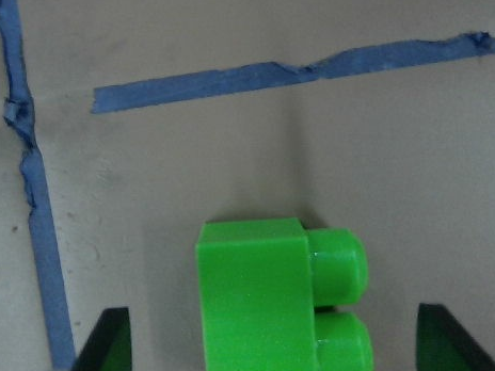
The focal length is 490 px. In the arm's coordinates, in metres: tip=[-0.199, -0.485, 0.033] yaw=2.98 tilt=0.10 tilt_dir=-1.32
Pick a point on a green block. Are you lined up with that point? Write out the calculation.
Green block: at (267, 271)
Where the gripper would land: (271, 315)
Gap right in the picture ~ -0.001 m
Gap up in the picture ~ 0.015 m
Picture right, in the arm's axes = (cos(yaw), sin(yaw)) = (cos(2.98), sin(2.98)) = (-0.987, 0.161)
Picture up, in the arm's axes = (-sin(yaw), cos(yaw)) = (-0.161, -0.987)
Move = gap right * picture right + gap up * picture up = -0.001 * (-0.987, 0.161) + 0.015 * (-0.161, -0.987) = (-0.001, -0.015) m
Target = tip + move = (-0.199, -0.485) + (-0.001, -0.015) = (-0.200, -0.500) m
Length of the move = sqrt((-0.001)**2 + (-0.015)**2) = 0.015 m
Lined up (within 0.02 m)? 0.015 < 0.02, so yes
